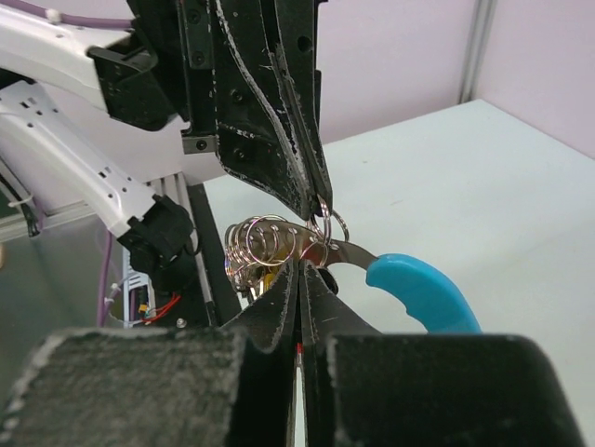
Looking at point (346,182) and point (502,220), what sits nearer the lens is point (502,220).
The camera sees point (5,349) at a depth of 20.2 inches.
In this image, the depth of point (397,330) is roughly 18.6 inches.
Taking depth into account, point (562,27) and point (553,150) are 8.6 inches apart.
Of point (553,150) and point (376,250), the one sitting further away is point (553,150).
